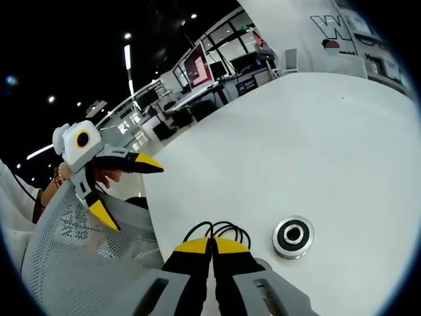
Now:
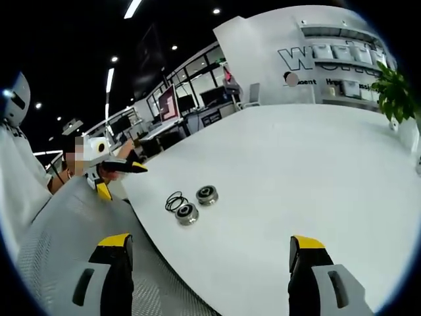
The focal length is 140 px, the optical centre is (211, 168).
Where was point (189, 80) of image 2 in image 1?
[215, 48]
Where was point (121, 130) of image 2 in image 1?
[148, 103]
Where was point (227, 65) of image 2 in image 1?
[257, 30]
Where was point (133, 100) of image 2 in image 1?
[158, 73]
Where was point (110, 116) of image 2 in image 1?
[135, 91]
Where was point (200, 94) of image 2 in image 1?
[231, 61]
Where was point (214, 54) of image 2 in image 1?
[239, 21]
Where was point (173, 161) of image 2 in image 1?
[210, 140]
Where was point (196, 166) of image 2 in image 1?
[251, 152]
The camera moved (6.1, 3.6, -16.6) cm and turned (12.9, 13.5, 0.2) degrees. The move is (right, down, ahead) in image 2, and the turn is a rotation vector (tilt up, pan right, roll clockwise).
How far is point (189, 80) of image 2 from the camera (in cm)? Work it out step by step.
In image 1: (215, 48)
Lens distortion: too large to triangulate
Estimated depth ≈ 371.7 cm
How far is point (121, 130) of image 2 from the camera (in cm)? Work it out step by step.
In image 1: (148, 103)
Lens distortion: too large to triangulate
Estimated depth ≈ 306.5 cm
